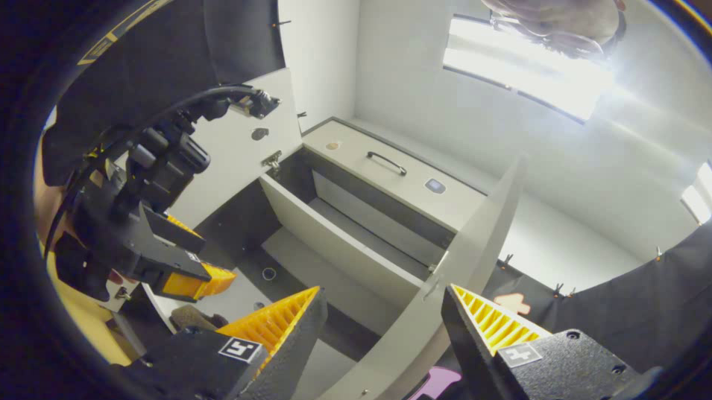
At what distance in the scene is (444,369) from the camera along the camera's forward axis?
1.831 feet

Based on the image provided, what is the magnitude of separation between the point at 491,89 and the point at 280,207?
59.53 inches

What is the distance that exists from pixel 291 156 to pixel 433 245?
45.2cm

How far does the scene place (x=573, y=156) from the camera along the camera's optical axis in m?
1.064

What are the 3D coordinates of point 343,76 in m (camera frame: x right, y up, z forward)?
(-0.149, 1.248, 1.870)

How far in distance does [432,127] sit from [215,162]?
5.631 ft

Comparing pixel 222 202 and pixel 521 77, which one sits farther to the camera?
pixel 521 77

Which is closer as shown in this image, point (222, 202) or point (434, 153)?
point (222, 202)

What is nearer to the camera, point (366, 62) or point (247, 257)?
point (247, 257)

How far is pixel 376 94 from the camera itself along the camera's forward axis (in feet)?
6.377

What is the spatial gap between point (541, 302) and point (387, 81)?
6.640ft

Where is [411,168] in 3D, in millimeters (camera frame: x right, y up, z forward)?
(130, 84, 543)

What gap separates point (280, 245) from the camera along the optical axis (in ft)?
2.415

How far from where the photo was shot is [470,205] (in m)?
0.459

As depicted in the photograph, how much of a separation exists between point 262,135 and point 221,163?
0.390ft

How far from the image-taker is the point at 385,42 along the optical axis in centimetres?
149.4

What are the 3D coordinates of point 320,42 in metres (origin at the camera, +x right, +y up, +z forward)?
(-0.328, 1.368, 1.439)

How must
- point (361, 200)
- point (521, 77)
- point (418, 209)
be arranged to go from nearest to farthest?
point (418, 209) < point (361, 200) < point (521, 77)

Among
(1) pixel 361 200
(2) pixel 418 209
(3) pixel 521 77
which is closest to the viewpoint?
(2) pixel 418 209

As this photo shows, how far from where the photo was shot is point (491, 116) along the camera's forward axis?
1.375m

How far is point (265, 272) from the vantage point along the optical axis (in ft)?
2.206

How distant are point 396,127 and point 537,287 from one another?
5.912ft

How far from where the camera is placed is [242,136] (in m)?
0.467
